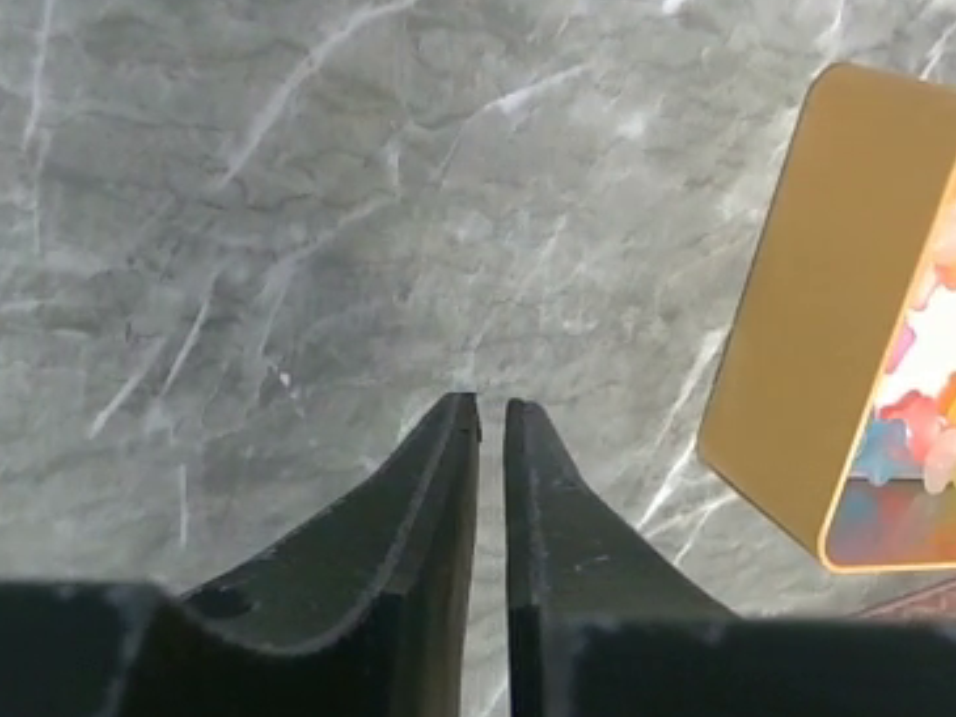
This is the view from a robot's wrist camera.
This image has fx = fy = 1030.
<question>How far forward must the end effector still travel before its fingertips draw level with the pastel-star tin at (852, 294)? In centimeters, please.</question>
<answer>7.0 cm</answer>
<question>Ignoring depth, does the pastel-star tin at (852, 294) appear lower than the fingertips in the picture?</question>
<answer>no</answer>
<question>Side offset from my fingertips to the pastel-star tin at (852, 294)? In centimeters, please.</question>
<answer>7.8 cm right</answer>
